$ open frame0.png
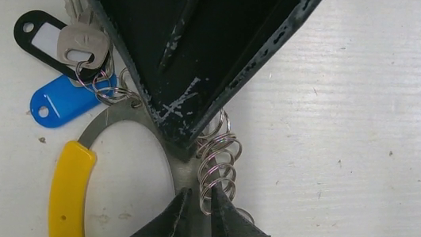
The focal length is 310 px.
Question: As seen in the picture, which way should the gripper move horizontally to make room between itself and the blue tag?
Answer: Right.

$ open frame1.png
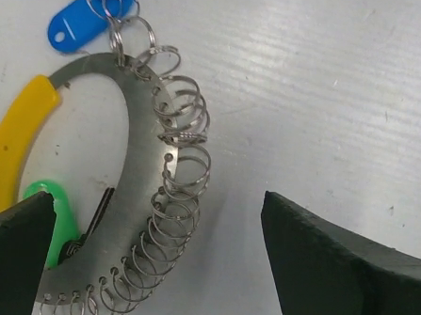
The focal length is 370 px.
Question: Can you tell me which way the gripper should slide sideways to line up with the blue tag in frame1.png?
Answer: Left.

